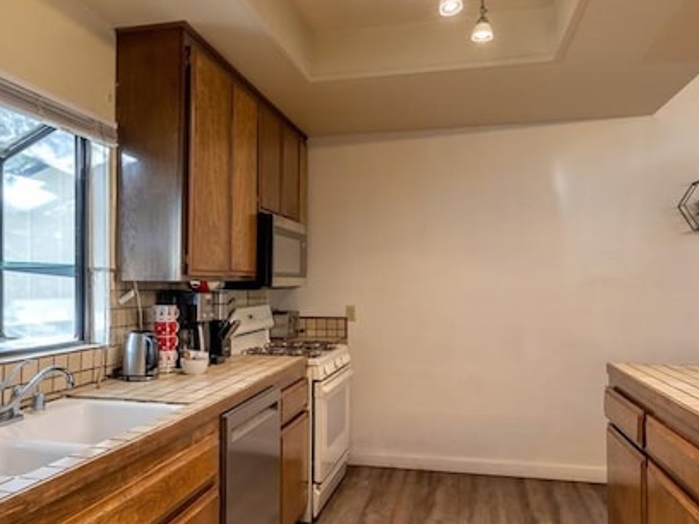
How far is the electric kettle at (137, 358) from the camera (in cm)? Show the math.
Edges: (139, 331), (139, 380)
Real size ≈ 19.4 cm
Apparent size = 380 - 331 = 49 px
Focal length ≈ 570 px
Depth = focal length * real size / apparent size = 570 * 19.4 / 49 = 225.7 cm
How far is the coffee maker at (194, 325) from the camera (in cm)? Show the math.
Edges: (195, 291), (196, 349)
Real size ≈ 28.1 cm
Apparent size = sqrt((196 - 195)^2 + (349 - 291)^2) = 58 px
Depth = focal length * real size / apparent size = 570 * 28.1 / 58 = 276.2 cm
